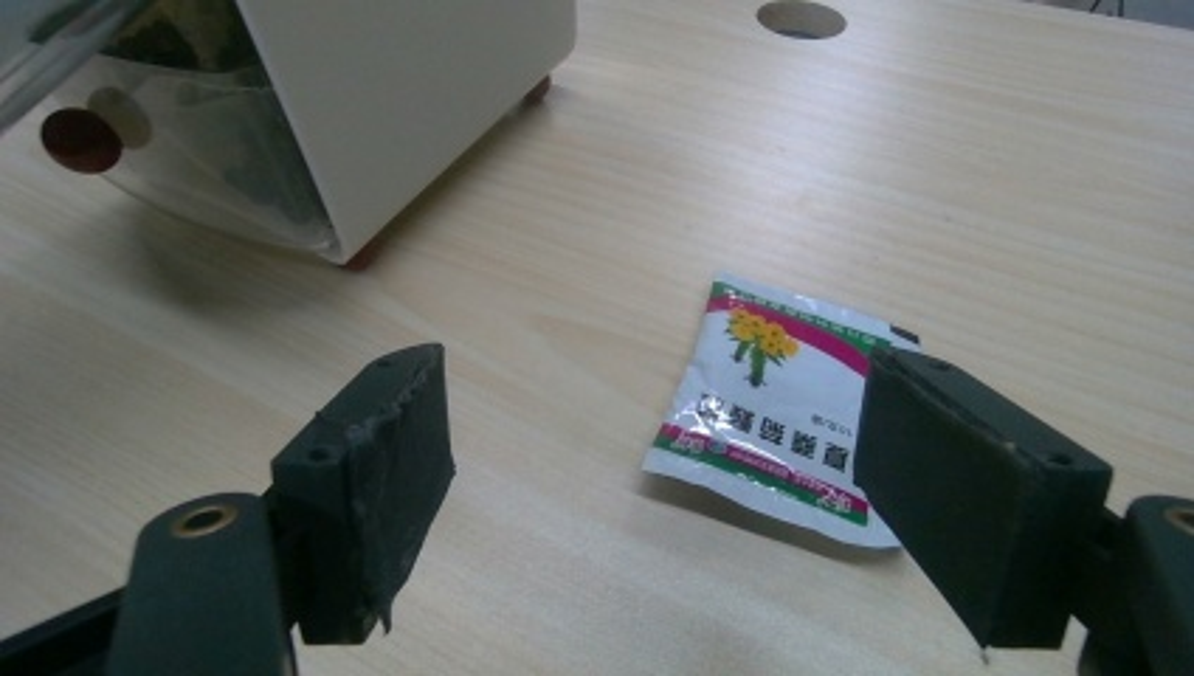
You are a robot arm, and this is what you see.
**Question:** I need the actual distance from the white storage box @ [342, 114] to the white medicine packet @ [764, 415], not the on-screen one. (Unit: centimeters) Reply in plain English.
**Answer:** About 14.3 centimeters, straight-line.

